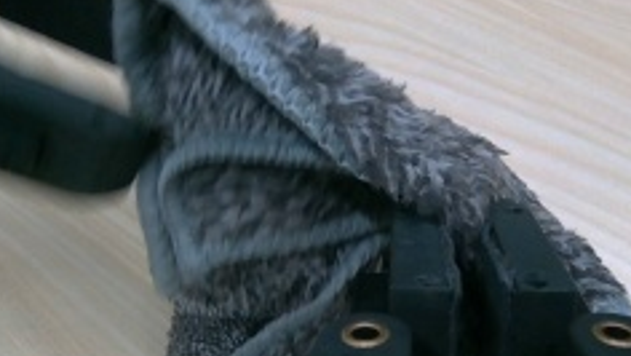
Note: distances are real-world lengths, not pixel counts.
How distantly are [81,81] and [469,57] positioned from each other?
177 millimetres

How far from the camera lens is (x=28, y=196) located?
0.243m

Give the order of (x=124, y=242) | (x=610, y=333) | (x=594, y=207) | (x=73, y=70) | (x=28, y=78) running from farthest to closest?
(x=73, y=70) → (x=124, y=242) → (x=594, y=207) → (x=28, y=78) → (x=610, y=333)

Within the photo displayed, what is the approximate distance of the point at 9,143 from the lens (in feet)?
0.368

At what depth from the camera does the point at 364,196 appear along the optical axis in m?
0.117

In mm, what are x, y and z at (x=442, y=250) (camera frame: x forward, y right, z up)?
(87, 20, -11)

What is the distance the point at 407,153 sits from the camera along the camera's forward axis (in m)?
0.107

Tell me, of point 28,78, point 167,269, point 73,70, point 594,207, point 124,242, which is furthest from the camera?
point 73,70

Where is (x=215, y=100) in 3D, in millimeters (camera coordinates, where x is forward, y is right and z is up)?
(118, -19, 15)

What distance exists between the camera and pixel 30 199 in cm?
24.2

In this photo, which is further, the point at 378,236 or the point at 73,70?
the point at 73,70

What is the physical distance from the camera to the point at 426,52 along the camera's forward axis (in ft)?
0.874

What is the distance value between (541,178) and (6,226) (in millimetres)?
202

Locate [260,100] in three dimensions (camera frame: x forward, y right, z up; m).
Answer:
(0.115, -0.010, 0.015)

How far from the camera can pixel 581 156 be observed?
0.708ft

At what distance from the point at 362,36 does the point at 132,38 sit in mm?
171

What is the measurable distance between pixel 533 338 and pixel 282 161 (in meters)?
0.058

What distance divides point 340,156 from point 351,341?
0.132 feet

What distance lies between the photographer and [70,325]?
203 mm

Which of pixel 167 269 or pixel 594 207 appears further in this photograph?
pixel 594 207

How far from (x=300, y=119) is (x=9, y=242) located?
6.64 inches

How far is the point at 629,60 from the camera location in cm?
24.6

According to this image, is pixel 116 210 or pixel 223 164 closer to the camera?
pixel 223 164
